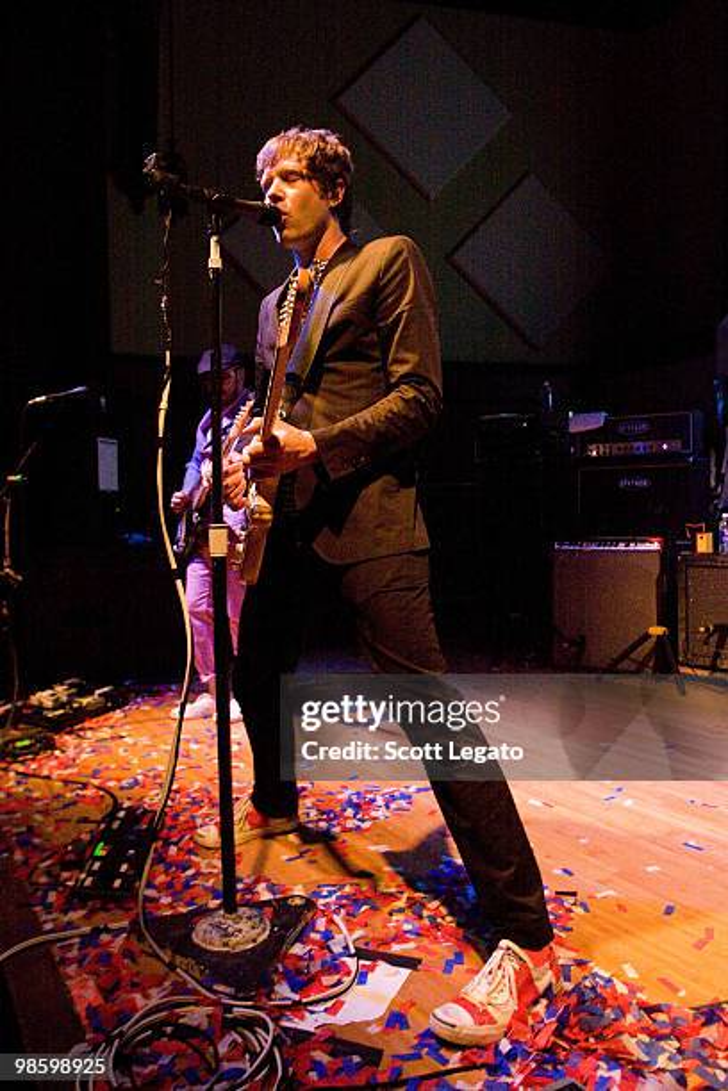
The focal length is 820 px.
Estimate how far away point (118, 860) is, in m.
2.324
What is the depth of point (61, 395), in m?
3.621
